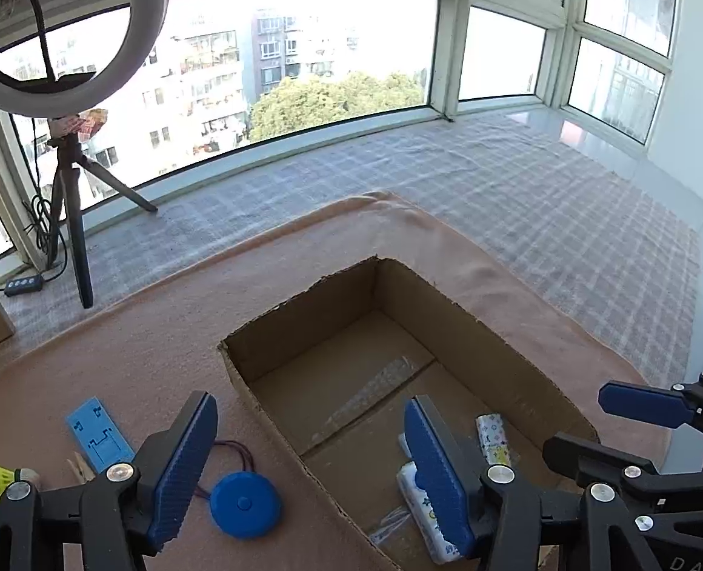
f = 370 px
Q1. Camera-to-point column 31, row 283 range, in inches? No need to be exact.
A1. 14 inches.

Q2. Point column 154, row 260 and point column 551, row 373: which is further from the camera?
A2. Point column 154, row 260.

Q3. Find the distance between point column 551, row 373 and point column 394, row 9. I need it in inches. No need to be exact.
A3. 29 inches.

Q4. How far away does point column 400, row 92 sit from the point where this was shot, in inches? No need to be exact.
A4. 30 inches.

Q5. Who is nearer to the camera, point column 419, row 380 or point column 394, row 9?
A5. Point column 419, row 380.

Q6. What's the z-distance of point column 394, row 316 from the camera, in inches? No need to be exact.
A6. 14 inches.

